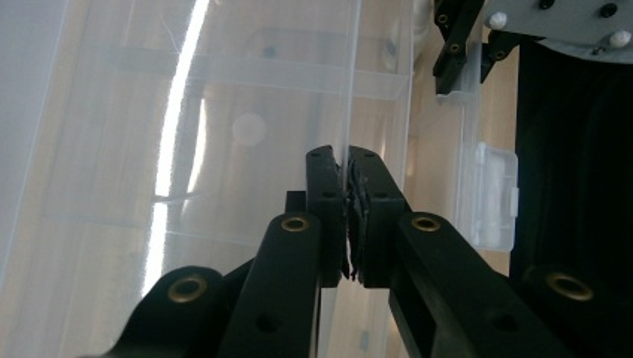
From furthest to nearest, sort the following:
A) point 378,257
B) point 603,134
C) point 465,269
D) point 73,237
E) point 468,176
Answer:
1. point 603,134
2. point 73,237
3. point 468,176
4. point 378,257
5. point 465,269

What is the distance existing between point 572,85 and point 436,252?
36.7 cm

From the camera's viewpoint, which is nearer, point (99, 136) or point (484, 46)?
point (484, 46)

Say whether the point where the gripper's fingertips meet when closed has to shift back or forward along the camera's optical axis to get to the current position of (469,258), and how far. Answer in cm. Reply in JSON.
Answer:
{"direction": "back", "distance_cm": 4.5}

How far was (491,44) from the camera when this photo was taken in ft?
0.659

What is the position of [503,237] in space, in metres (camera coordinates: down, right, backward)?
(0.040, 0.127, -0.219)

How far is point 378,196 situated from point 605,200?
0.920 feet

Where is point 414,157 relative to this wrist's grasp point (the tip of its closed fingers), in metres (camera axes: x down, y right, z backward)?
(-0.022, 0.079, -0.182)

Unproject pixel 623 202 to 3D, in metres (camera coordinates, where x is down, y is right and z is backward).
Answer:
(0.018, 0.240, -0.252)

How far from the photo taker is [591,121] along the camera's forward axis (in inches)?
11.34

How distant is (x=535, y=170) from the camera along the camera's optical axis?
313 mm

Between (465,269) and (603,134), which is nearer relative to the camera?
(465,269)

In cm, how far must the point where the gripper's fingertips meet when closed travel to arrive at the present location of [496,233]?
16.0

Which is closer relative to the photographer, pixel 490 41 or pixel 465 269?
pixel 465 269

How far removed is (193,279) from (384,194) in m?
0.052

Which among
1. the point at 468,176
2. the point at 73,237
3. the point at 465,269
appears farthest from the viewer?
the point at 73,237

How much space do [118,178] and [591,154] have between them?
15.34 inches

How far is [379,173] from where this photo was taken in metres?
0.104

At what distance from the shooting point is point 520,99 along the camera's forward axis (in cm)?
35.9

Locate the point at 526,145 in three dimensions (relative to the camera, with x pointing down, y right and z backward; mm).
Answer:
(-34, 214, -328)

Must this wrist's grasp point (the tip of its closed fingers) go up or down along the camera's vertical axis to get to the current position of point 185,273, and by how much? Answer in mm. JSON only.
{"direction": "down", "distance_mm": 18}

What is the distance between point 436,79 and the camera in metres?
0.228

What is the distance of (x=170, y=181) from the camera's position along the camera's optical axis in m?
0.243

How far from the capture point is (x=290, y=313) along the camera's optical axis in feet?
0.177

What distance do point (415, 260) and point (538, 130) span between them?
1.105ft

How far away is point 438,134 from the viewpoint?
296 millimetres

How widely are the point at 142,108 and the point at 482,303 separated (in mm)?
258
